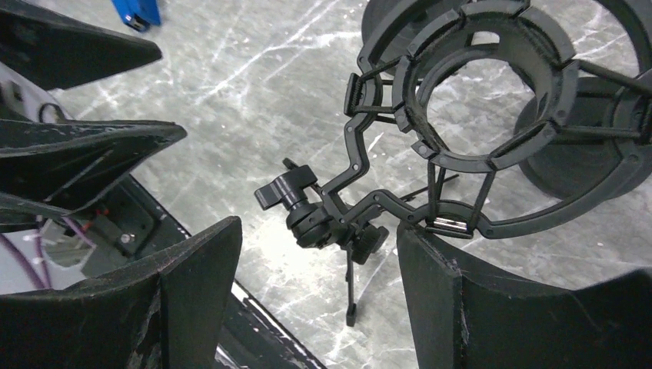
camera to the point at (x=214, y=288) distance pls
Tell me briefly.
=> From where the picture was taken, the point at (x=214, y=288) is about 11.6 cm away.
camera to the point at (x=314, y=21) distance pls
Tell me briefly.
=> From where the picture was taken, the point at (x=314, y=21) is about 36.4 cm away.
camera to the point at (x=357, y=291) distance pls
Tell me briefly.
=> From where the picture was taken, the point at (x=357, y=291) is about 32.7 cm away.
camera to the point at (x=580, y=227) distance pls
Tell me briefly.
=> From where the picture was taken, the point at (x=580, y=227) is about 28.8 cm away.
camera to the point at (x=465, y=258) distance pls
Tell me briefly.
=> From where the picture was taken, the point at (x=465, y=258) is about 9.5 cm away.
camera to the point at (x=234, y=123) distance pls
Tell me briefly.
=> From where the picture was taken, the point at (x=234, y=123) is about 37.5 cm away.
